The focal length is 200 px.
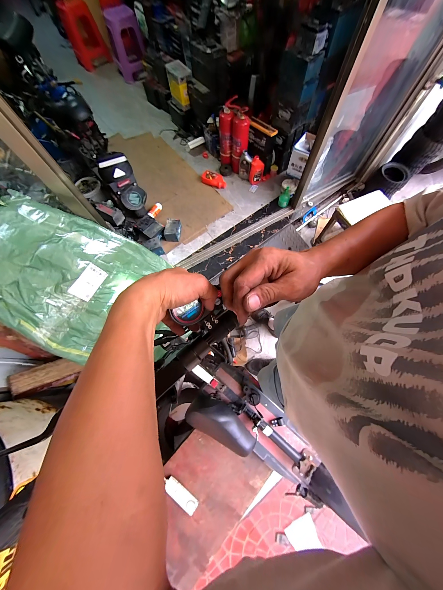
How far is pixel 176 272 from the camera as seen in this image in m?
0.253

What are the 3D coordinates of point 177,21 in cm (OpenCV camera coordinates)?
(-38.4, -238.7, 173.9)

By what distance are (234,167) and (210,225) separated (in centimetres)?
61.1

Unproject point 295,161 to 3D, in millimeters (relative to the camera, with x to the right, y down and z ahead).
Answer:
(545, -979, 1464)

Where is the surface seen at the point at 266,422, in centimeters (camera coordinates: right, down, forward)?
(18.2, 51.9, 81.4)

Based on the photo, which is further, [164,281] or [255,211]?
[255,211]

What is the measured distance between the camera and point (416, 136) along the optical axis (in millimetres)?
1478

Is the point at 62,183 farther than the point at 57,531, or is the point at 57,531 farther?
the point at 62,183

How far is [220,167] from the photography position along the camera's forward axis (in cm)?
181.3

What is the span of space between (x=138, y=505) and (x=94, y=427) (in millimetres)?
50

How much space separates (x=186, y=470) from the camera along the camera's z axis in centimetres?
82.5

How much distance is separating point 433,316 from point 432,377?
0.069m

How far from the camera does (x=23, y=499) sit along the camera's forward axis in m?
0.259

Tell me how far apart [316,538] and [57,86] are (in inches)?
148.30

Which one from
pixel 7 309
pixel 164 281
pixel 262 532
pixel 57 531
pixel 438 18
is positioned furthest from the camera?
pixel 438 18

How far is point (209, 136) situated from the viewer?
1777mm

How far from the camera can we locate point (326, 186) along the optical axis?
1.701m

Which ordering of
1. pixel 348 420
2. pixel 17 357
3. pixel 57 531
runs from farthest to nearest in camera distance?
pixel 17 357 → pixel 348 420 → pixel 57 531

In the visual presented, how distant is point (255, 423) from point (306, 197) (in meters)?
1.681

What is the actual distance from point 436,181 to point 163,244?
8.137 ft

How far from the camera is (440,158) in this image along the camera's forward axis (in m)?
1.682

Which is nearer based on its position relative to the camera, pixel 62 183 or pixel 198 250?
pixel 62 183

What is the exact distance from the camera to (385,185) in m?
1.592
